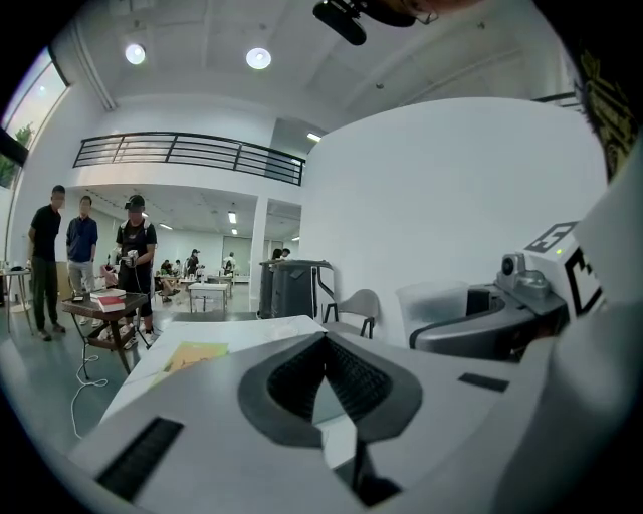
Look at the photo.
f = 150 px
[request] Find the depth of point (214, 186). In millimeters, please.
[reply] Along the camera's viewing axis, point (214, 186) is 2400 millimeters out.
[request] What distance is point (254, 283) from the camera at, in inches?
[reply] In camera coordinates, point (254, 283) has a depth of 111.8 inches.
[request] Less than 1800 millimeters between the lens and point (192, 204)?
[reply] No.
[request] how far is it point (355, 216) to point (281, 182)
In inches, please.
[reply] Straight-line distance, point (355, 216) to point (281, 182): 84.1 inches.
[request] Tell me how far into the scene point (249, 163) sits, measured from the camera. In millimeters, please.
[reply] The range from the camera to point (249, 163) is 2852 millimeters.
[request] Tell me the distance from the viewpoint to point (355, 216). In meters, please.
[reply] Seen from the camera, point (355, 216) lies at a depth of 1.791 meters.
